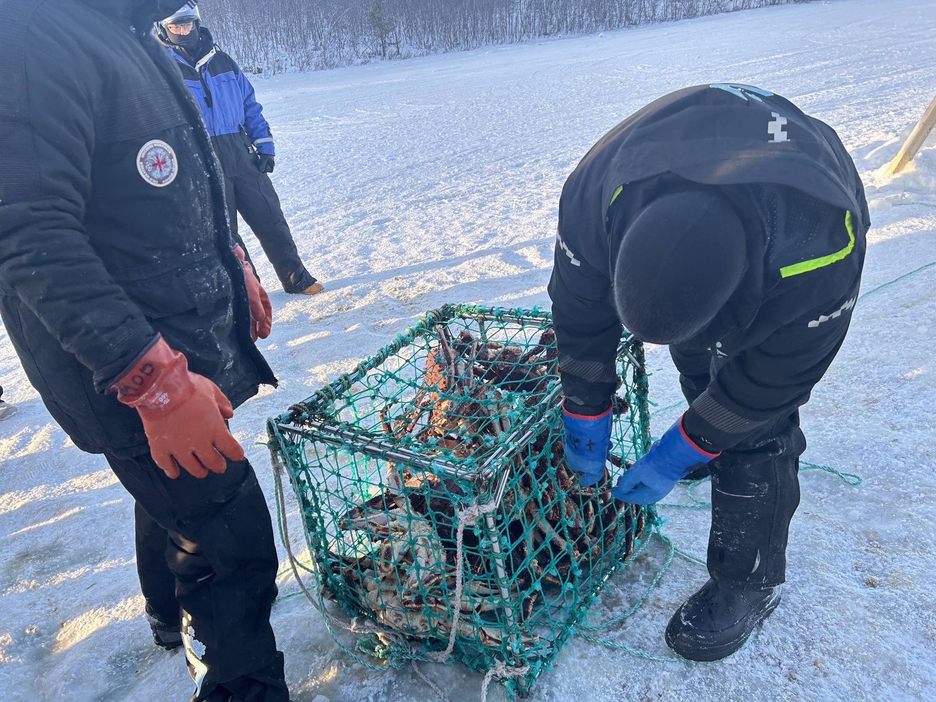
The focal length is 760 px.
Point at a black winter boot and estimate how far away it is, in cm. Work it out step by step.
Position in the image: (718, 620)
Endpoints: (667, 644), (779, 593)
Span in the image = sqrt((779 - 667)^2 + (644 - 593)^2) = 123 px
Physical span ≈ 28.7 cm
Depth = focal length * physical span / span in the image = 760 * 28.7 / 123 = 177.3 cm
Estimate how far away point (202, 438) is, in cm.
142.2
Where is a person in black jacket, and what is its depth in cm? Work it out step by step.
Position in the image: (726, 314)
Endpoints: (712, 89), (712, 655)
Span in the image = 655 - 89 = 566 px
Physical span ≈ 105.8 cm
Depth = focal length * physical span / span in the image = 760 * 105.8 / 566 = 142.1 cm
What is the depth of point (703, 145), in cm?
131.9
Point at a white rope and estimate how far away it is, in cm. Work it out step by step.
Position in the image: (459, 571)
Endpoints: (443, 661), (475, 502)
Span in the image = sqrt((475 - 443)^2 + (661 - 502)^2) = 162 px
Physical span ≈ 31.8 cm
Depth = focal length * physical span / span in the image = 760 * 31.8 / 162 = 149.2 cm
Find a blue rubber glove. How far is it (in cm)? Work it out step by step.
Position in the image: (661, 468)
Endpoints: (619, 499), (692, 442)
Span in the image = sqrt((692 - 619)^2 + (499 - 442)^2) = 93 px
Physical span ≈ 20.7 cm
Depth = focal length * physical span / span in the image = 760 * 20.7 / 93 = 169.2 cm
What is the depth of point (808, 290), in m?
1.348
